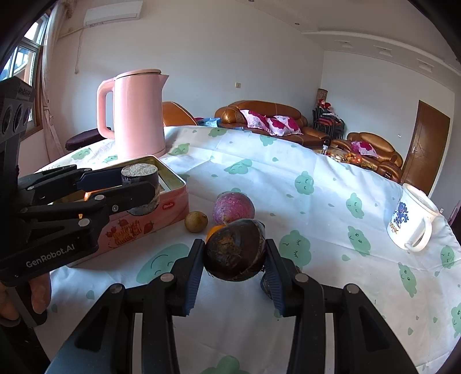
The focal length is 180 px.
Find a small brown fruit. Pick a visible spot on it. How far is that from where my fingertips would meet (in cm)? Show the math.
Where the fingertips would meet: pixel (234, 246), depth ≈ 12.9 cm
Small brown fruit: pixel (196, 221), depth ≈ 20.7 cm
Forward = object depth - fingertip depth = 20.7 - 12.9 = 7.8 cm
Right of the fingertips ≈ -4.4 cm
Down from the fingertips ≈ -0.8 cm
Distance = sqrt(forward^2 + right^2 + down^2) = sqrt(7.8^2 + (-4.4)^2 + (-0.8)^2) = 9.0 cm
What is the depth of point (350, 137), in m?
3.005
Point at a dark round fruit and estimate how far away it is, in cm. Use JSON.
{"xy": [235, 249], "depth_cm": 9.9}
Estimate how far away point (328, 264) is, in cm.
18.5
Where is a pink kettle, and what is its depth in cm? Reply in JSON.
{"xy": [138, 115], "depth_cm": 33.2}
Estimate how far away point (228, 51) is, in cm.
210.8
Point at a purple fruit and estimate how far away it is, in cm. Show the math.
Position in the image: (233, 207)
Edge pixels: (212, 211), (252, 202)
Apparent size = sqrt((252 - 212)^2 + (211 - 202)^2) = 41 px
Real size ≈ 4.8 cm
Distance from the camera = focal length * real size / apparent size = 180 * 4.8 / 41 = 21.1 cm
